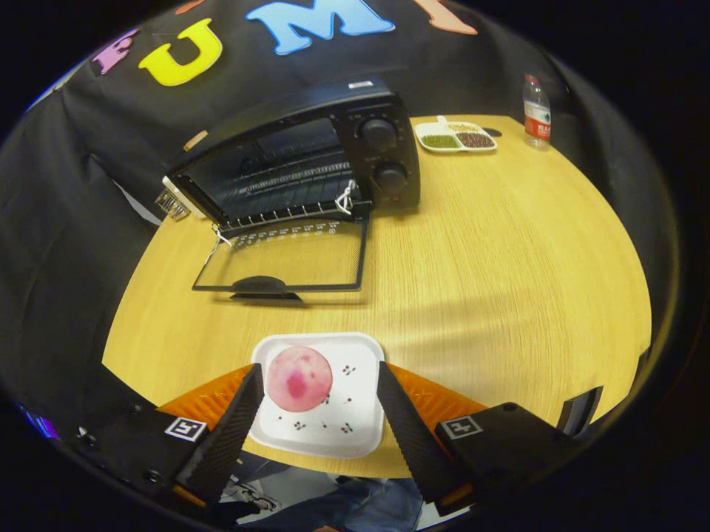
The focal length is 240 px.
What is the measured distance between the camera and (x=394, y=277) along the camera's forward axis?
27.1 centimetres

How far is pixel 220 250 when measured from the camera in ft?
1.186

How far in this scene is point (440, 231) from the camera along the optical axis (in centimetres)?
28.8

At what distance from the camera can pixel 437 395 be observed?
9.7 centimetres

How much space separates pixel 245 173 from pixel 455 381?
514 millimetres

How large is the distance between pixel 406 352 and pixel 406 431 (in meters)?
0.144

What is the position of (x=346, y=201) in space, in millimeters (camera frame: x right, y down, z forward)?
(-8, -87, 274)

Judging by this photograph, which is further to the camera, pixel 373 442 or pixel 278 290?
pixel 278 290

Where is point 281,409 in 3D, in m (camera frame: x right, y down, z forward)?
(-0.072, 0.174, 0.204)

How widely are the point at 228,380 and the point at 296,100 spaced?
13.64 inches

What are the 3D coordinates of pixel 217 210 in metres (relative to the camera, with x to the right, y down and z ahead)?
(-0.221, -0.106, 0.339)

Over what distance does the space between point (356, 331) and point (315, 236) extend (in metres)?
0.165

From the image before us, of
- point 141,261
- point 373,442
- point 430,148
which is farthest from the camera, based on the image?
point 141,261

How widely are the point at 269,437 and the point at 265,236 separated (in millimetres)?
329

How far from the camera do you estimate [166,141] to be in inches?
21.66

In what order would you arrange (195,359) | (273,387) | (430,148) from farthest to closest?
(430,148) → (195,359) → (273,387)

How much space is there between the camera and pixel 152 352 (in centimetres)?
30.2

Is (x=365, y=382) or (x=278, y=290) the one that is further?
(x=278, y=290)

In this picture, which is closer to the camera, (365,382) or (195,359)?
(365,382)

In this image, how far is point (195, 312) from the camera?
0.326 meters

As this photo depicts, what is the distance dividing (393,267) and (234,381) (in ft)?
0.712

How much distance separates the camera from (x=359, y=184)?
278mm

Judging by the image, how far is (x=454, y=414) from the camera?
78mm
